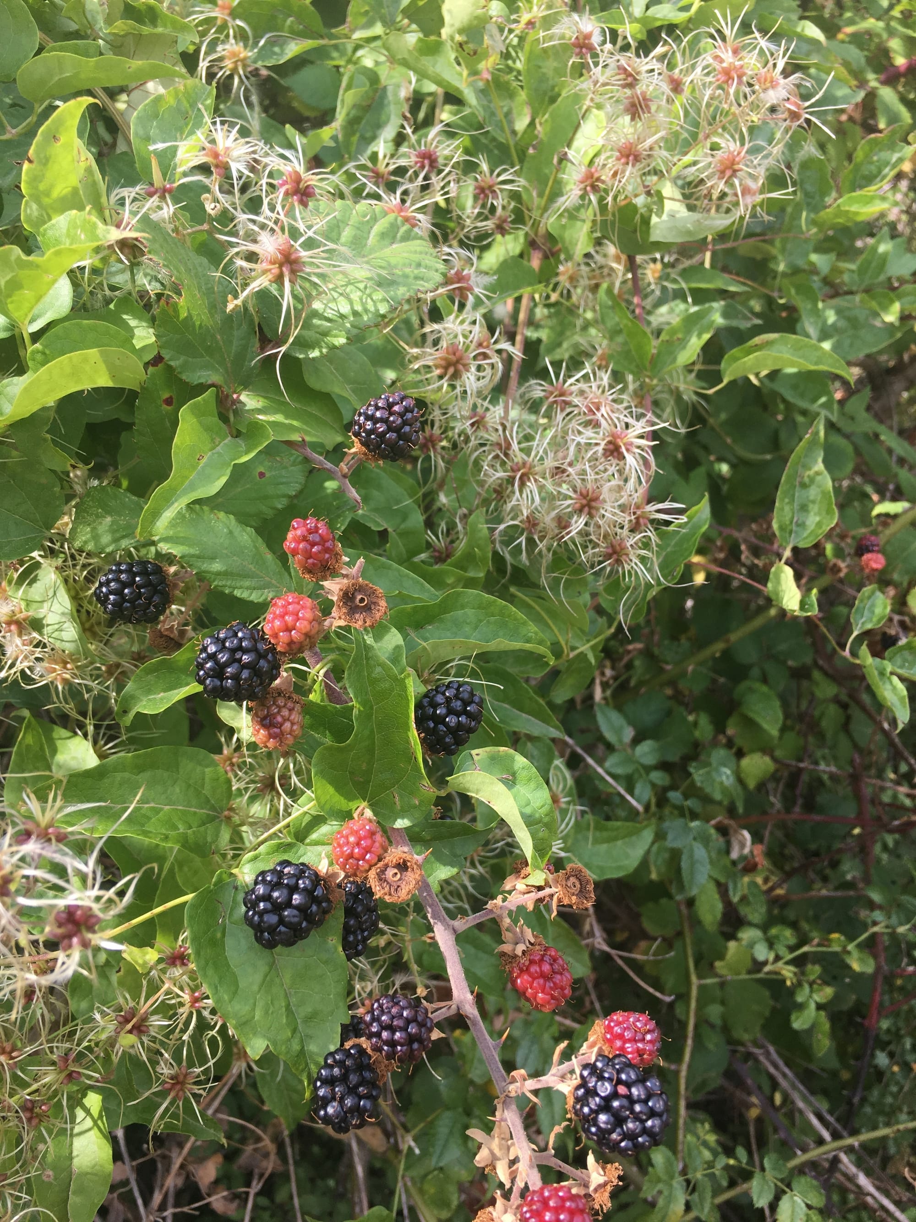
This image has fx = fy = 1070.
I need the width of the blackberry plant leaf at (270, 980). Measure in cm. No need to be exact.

Just about 3 cm.

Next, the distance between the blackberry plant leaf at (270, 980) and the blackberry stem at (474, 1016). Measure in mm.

Around 43 mm.

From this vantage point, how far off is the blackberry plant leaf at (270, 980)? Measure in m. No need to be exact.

Roughly 0.22 m from the viewpoint.

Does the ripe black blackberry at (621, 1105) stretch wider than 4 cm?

no

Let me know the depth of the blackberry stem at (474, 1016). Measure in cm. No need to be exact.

The depth is 22 cm.

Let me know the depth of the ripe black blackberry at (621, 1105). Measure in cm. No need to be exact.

About 20 cm.

